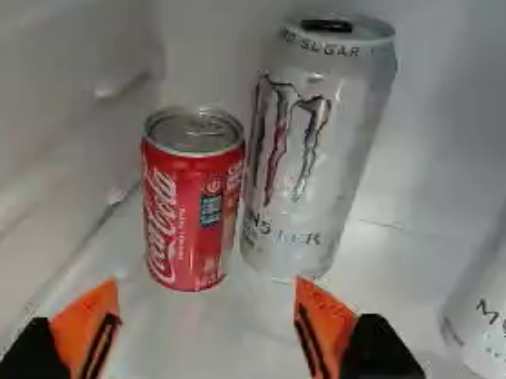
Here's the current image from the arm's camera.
To grasp the red can at pixel column 194, row 145, the gripper must open about 51 millimetres.
Looking through the camera, the silver can at pixel column 327, row 73 is about 195 millimetres away.
The z-distance from the camera to the red can at pixel column 194, row 145 is 213 millimetres.
The direct distance between the silver can at pixel column 327, row 73 and the red can at pixel column 194, row 145 works out to 70 millimetres.
